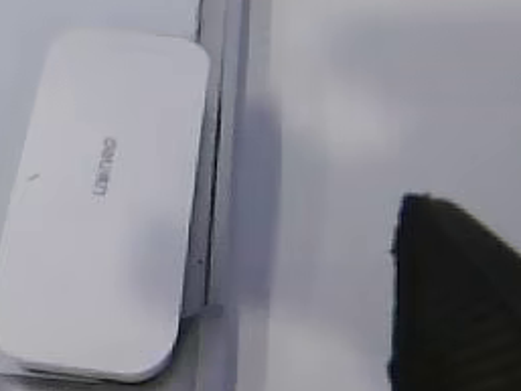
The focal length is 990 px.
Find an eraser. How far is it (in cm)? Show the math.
Pixel: (102, 201)
Edges: (10, 192), (191, 214)
Apparent size = √((191 − 10)² + (214 − 192)²) = 182 px
Actual size ≈ 6.1 cm
Depth = focal length × actual size / apparent size = 990 × 6.1 / 182 = 33.2 cm
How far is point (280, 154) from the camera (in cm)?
39.2
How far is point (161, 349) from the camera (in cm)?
30.8
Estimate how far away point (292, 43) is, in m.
0.42
